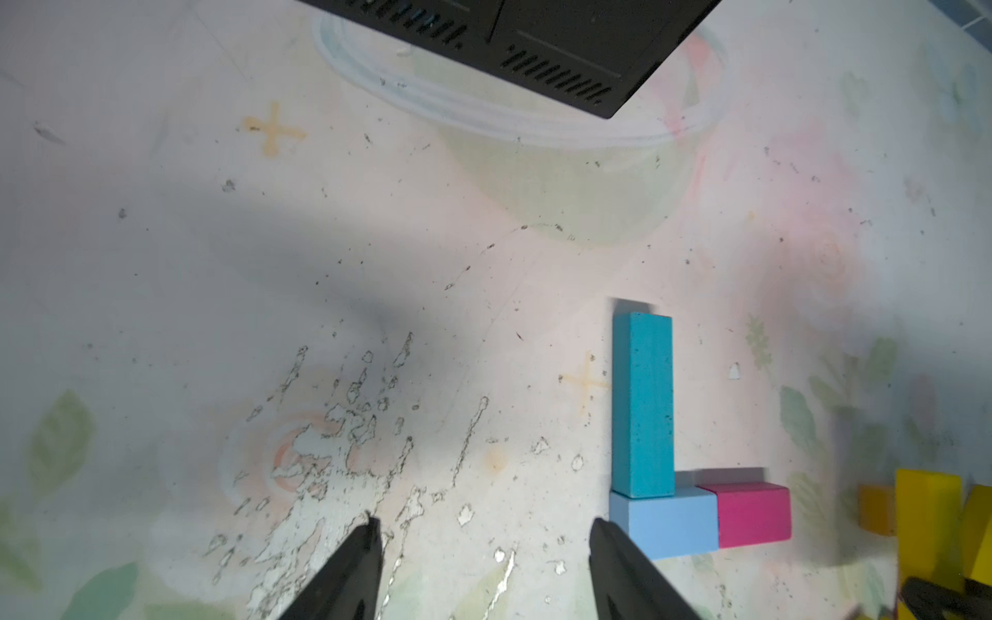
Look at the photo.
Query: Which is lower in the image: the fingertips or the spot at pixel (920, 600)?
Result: the spot at pixel (920, 600)
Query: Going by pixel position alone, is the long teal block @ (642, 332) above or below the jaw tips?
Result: above
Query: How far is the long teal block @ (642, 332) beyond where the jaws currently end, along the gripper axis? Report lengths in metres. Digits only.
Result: 0.099
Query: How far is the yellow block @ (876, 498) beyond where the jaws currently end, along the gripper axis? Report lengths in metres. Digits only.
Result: 0.101
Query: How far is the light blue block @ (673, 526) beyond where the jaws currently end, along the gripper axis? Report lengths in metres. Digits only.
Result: 0.051
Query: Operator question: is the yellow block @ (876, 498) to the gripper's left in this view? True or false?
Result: false
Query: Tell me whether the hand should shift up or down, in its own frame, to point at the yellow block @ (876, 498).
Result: down
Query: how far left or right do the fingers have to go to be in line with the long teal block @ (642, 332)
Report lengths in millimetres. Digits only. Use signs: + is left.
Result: -81
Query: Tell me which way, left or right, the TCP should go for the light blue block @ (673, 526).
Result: right
